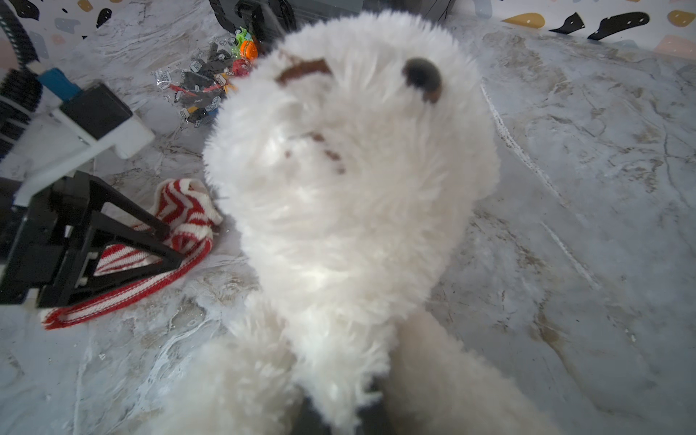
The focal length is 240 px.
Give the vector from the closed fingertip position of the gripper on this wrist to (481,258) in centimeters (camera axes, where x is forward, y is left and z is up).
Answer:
(14.2, -13.5, 1.0)

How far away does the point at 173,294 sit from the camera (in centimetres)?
25.5

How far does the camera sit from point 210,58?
0.344 meters

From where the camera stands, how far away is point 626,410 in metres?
0.183

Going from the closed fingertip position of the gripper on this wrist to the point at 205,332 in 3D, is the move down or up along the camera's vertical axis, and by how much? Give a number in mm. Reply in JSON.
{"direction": "down", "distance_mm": 57}

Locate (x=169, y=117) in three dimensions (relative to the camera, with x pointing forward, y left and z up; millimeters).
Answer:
(361, 255, 134)

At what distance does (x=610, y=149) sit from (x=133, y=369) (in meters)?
0.531

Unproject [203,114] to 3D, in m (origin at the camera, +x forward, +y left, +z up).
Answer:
(0.333, 0.188, 0.127)

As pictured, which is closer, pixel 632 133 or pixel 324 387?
pixel 324 387

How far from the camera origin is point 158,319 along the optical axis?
0.247 meters

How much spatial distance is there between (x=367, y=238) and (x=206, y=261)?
258 mm

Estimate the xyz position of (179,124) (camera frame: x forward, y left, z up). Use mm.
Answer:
(352, 233, 120)

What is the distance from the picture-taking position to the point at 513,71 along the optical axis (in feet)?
1.066

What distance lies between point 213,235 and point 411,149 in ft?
0.887

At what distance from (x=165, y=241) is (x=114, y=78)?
13.45 inches

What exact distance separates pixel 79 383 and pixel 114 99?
249mm

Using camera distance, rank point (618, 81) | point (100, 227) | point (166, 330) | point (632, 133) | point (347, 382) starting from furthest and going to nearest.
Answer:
point (618, 81), point (632, 133), point (166, 330), point (100, 227), point (347, 382)

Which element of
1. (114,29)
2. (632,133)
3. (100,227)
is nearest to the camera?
(100,227)

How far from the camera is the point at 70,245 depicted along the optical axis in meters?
0.172

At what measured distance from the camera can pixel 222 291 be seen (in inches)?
9.88

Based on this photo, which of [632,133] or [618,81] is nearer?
[632,133]

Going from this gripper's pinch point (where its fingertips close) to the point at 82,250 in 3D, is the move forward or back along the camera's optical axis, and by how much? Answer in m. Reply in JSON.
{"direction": "forward", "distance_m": 0.079}

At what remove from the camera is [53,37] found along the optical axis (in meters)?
0.482

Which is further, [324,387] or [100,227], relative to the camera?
[100,227]

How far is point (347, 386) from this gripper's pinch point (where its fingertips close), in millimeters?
36

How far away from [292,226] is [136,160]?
389mm

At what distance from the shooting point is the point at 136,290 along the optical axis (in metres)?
0.240
